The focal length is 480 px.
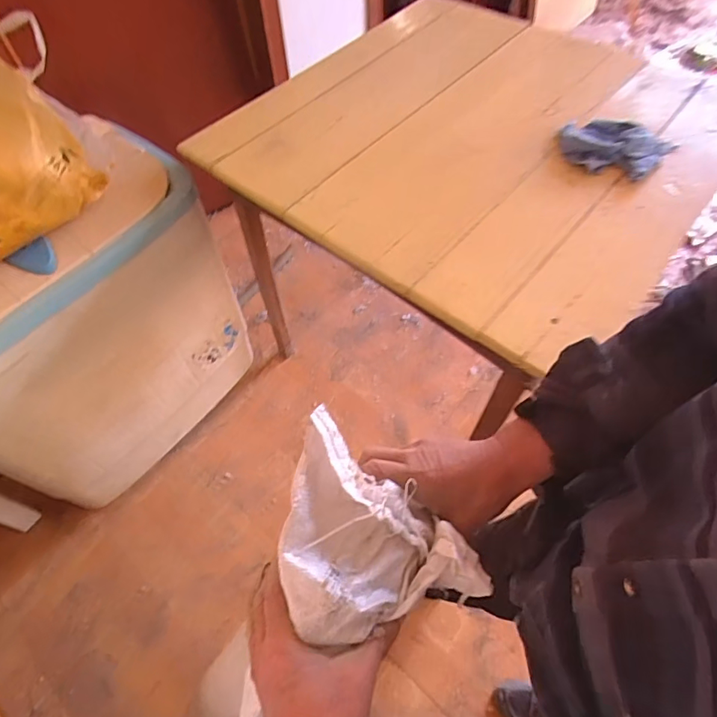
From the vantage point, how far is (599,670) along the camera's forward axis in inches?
13.42

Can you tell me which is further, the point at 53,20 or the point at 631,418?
the point at 53,20

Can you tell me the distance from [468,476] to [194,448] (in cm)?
120.5

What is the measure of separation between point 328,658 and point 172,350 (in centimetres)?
99.5

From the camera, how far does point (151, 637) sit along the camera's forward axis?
124.3 centimetres

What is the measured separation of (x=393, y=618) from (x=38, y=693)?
1.267m

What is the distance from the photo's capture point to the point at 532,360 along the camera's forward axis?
2.218 feet

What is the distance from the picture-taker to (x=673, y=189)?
2.824ft

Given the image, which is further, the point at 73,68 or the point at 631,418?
the point at 73,68

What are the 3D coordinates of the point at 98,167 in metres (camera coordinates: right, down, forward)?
(-0.508, -0.374, 0.883)

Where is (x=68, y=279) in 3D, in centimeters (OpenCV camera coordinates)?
(-53.3, -14.7, 84.4)

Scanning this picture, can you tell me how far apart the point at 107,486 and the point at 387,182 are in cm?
106.9

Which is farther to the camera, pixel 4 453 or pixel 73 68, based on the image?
pixel 73 68

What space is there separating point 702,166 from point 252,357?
4.285 feet

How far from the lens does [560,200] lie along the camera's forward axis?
857 mm

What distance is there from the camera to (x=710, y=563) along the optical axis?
0.764 feet

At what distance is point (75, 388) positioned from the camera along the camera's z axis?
3.302ft

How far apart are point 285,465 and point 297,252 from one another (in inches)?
31.89

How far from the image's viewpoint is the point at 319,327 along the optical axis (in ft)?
5.572

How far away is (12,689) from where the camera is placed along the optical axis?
45.80 inches

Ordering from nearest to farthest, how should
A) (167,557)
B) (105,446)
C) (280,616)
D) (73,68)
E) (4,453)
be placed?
(280,616), (4,453), (105,446), (167,557), (73,68)

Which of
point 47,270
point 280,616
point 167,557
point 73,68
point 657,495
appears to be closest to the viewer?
point 657,495

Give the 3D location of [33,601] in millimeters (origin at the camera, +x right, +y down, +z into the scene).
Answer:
(-859, 638, 1268)
